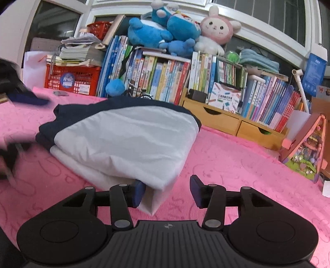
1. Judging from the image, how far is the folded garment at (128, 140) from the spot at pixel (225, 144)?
37.2 centimeters
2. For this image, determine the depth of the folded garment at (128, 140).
17.8 centimeters
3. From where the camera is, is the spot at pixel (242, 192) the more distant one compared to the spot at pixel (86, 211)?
Yep
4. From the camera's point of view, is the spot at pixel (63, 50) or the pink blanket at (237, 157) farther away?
The spot at pixel (63, 50)
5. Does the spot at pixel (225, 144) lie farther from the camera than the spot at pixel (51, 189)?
Yep
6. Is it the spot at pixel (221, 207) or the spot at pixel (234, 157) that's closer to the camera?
The spot at pixel (221, 207)
